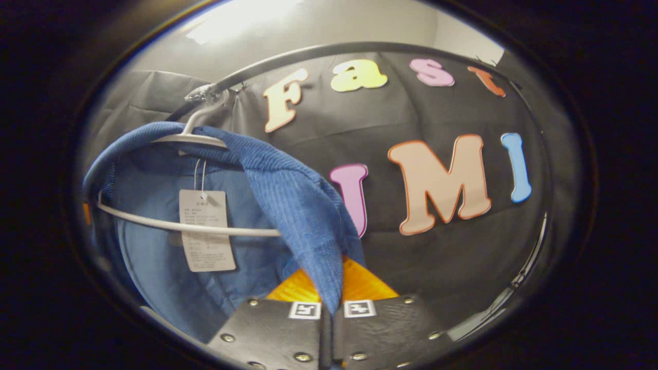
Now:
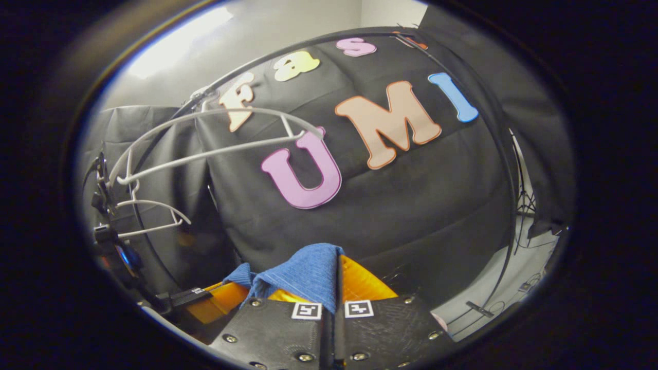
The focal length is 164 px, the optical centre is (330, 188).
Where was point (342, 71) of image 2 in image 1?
[410, 99]
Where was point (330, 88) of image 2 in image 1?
[390, 118]
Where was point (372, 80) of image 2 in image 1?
[441, 123]
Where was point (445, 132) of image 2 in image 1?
[492, 210]
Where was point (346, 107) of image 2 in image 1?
[402, 152]
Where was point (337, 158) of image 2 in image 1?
[370, 207]
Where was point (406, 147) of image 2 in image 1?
[447, 219]
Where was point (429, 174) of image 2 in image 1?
[455, 250]
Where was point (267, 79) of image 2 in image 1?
[322, 83]
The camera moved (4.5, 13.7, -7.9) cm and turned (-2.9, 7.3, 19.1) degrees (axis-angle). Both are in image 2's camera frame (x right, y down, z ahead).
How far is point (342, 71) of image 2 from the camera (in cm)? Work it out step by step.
Match in image 1: (410, 99)
Lens distortion: too large to triangulate
Depth ~ 56.9 cm
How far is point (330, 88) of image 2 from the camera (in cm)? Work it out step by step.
Match in image 1: (390, 118)
Lens distortion: too large to triangulate
Depth ~ 58.0 cm
